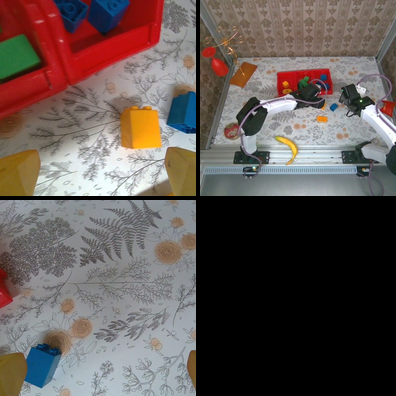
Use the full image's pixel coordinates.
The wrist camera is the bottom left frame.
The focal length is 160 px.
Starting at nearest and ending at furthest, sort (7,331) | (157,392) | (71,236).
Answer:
(157,392), (7,331), (71,236)

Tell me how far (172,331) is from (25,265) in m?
0.244

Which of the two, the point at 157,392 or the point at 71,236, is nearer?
the point at 157,392

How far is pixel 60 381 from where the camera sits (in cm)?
21.9

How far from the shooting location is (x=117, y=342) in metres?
0.225

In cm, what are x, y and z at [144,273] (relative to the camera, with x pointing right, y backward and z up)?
(7.2, -24.4, 3.7)

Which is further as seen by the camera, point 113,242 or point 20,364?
point 113,242

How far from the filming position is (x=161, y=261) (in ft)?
0.809

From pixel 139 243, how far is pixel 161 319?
12.4cm

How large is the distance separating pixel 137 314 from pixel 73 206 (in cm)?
21.3

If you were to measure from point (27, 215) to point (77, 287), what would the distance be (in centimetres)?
16.0

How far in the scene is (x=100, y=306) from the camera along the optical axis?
23.8cm

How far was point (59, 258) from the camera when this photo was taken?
26.1 cm

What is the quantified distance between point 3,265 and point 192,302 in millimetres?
298

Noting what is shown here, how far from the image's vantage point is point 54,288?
0.821 ft

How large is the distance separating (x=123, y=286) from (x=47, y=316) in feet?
0.396

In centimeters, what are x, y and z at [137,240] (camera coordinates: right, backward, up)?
(6.4, -25.8, 9.2)

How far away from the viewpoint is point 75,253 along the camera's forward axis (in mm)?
261

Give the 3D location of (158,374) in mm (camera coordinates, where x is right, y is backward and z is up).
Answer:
(80, -211, -102)

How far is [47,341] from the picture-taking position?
0.233 metres

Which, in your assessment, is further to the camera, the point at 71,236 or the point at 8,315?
the point at 71,236

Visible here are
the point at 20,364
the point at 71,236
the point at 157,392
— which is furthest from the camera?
the point at 71,236

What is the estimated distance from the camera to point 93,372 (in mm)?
219
